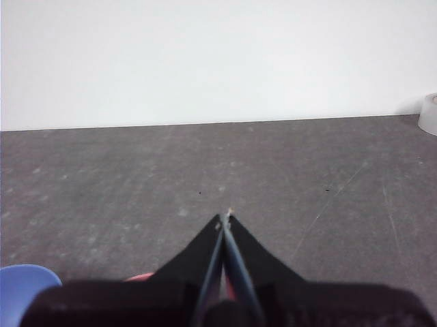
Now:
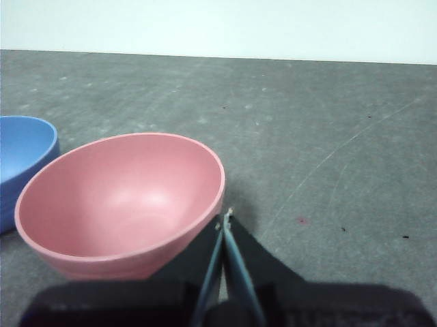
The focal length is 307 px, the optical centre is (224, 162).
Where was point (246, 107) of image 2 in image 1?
[220, 189]
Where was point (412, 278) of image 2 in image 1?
out of view
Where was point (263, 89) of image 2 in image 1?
[232, 164]
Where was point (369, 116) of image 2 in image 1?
[327, 190]
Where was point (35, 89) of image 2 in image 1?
[11, 190]
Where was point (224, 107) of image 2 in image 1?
[200, 193]
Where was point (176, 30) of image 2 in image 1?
[141, 104]
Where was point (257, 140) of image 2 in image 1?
hidden
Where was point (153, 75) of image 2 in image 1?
[126, 156]
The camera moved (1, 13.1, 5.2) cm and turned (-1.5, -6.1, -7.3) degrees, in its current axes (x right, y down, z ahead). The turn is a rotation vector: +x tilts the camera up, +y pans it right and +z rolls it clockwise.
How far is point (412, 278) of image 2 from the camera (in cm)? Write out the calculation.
Same point in image 1: out of view, so can't triangulate
Depth by eye ≈ 24.0 cm
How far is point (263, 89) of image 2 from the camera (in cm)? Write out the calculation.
Same point in image 1: (232, 164)
Lens distortion: small
With the camera's turn undone = (232, 164) rotated by (1.5, 6.1, 7.3) degrees = (265, 159)
Shift in y = 159 - 89 = 70 px
Pixels from centre = 159 - 162 = -3 px
Depth = (focal length × move down - pixels from centre × move ahead) / shift = (307 × 13.1 - (-3) × 5.2) / 70 = (4021.7 - (-15.6)) / 70 = 4037.3 / 70 = 57.7 cm
